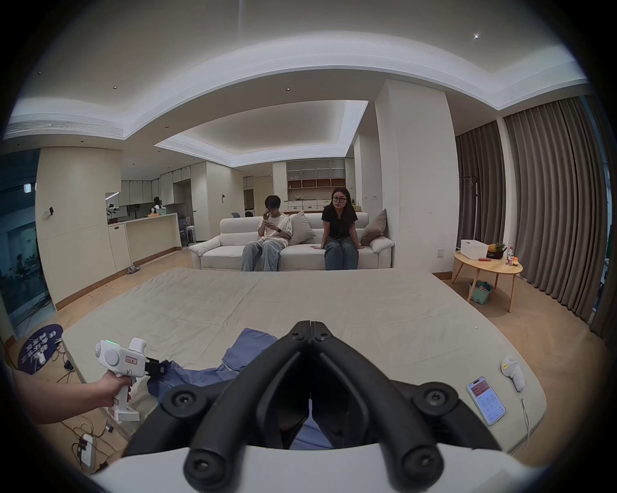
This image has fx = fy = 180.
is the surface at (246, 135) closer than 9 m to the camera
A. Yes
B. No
A.
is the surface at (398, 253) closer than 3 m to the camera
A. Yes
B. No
A.
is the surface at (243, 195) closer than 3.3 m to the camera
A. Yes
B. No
B.
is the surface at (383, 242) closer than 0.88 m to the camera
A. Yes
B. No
B.
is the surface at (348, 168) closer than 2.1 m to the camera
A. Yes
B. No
B.
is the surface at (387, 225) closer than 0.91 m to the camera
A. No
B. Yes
A.
